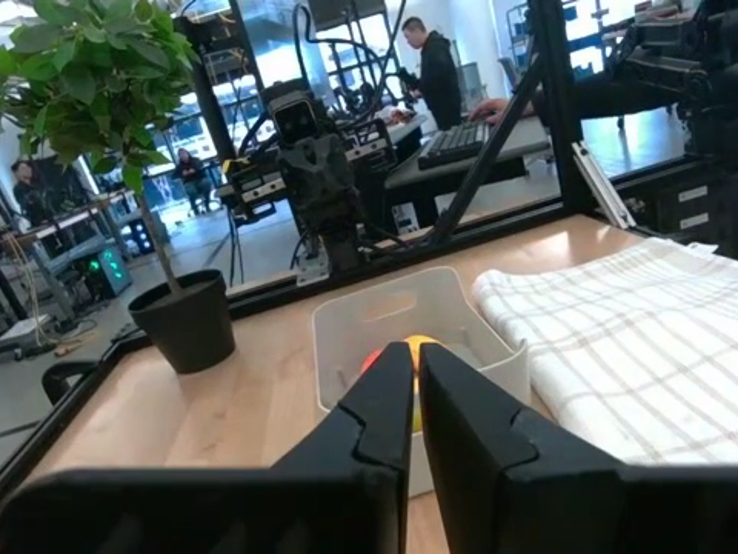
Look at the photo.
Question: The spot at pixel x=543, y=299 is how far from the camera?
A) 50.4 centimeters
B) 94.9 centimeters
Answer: A)

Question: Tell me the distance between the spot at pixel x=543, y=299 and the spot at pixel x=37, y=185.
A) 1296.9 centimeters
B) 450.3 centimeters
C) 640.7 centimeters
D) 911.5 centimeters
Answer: B)

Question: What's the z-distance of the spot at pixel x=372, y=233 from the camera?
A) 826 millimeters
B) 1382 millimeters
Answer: A)

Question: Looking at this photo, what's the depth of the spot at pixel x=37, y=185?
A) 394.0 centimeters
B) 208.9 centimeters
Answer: A)

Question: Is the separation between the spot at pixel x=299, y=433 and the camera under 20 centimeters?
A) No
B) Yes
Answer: A)

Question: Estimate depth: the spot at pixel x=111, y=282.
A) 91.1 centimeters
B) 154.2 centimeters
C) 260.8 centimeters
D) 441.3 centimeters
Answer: D)

